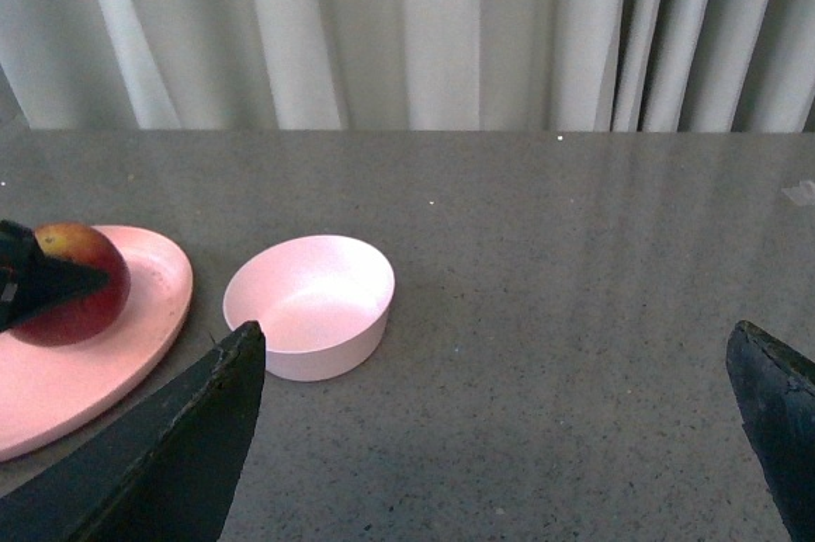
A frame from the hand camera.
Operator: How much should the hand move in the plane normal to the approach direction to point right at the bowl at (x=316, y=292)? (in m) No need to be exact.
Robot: You'd move 0.12 meters left and 0.22 meters down.
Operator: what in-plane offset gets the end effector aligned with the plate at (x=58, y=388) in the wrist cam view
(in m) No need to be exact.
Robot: Just 0.27 meters left and 0.22 meters down.
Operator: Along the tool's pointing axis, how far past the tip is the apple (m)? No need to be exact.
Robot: 0.21 meters in the pointing direction.
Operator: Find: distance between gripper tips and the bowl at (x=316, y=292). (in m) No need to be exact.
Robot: My estimate: 0.38 meters.
